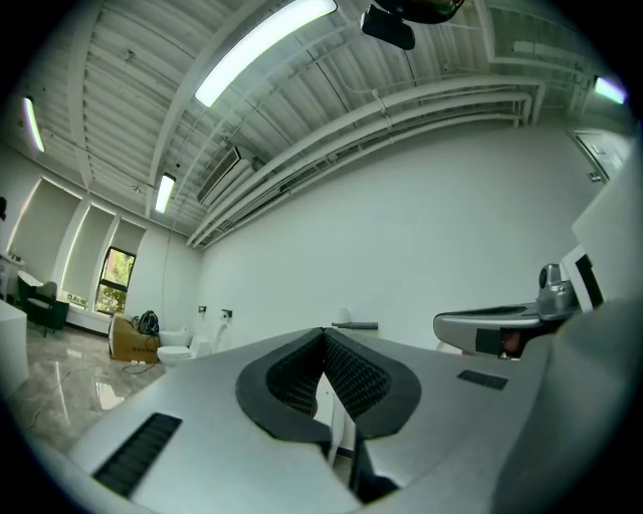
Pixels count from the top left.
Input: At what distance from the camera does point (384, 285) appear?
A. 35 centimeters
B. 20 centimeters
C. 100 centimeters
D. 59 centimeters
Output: C
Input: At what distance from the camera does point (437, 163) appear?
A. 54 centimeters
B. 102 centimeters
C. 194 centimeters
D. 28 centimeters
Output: B
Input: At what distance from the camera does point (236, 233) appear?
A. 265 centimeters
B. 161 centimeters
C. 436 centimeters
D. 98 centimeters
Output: A
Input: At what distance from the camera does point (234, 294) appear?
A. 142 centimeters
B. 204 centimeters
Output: B
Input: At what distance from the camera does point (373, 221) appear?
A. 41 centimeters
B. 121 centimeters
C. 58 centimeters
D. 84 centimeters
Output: B
